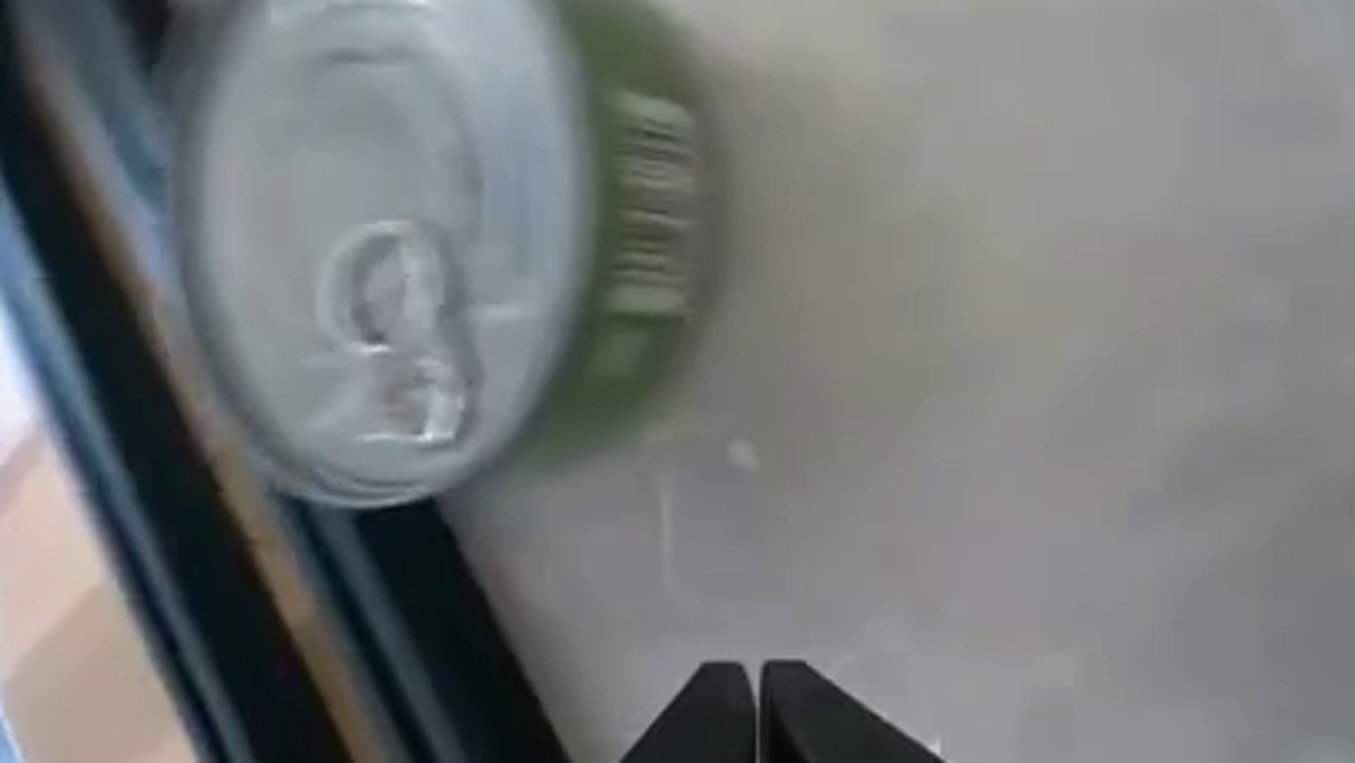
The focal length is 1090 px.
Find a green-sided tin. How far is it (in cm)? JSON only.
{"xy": [439, 125], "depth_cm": 14.3}
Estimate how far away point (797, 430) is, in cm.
15.8
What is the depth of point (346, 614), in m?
0.195
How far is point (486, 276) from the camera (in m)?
0.143
